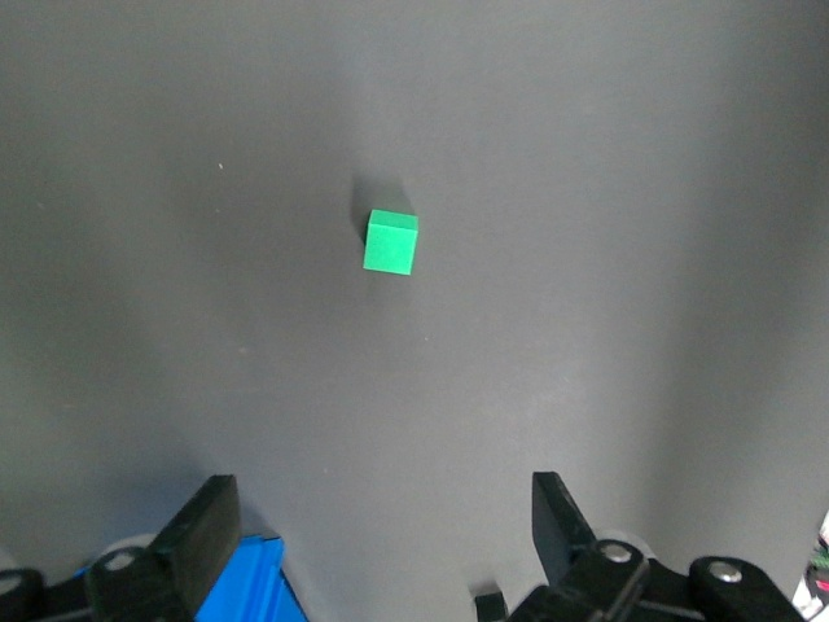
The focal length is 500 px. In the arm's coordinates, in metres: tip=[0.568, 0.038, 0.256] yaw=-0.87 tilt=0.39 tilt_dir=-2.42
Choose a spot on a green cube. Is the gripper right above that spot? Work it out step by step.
Green cube: at (393, 232)
Spot straight below the gripper: (399, 257)
Gap right in the picture ≈ -0.004 m
Gap up in the picture ≈ 0.019 m
Picture right, in the arm's axes = (cos(yaw), sin(yaw)) = (cos(-0.87), sin(-0.87)) = (0.645, -0.764)
Picture up, in the arm's axes = (-sin(yaw), cos(yaw)) = (0.764, 0.645)
Move = gap right * picture right + gap up * picture up = -0.004 * (0.645, -0.764) + 0.019 * (0.764, 0.645) = (0.012, 0.015) m
Target = tip + move = (0.568, 0.038) + (0.012, 0.015) = (0.580, 0.053) m
Distance to move = sqrt(0.012^2 + 0.015^2) = 0.019 m
Lined up (within 0.02 m)? 0.019 < 0.02, so yes
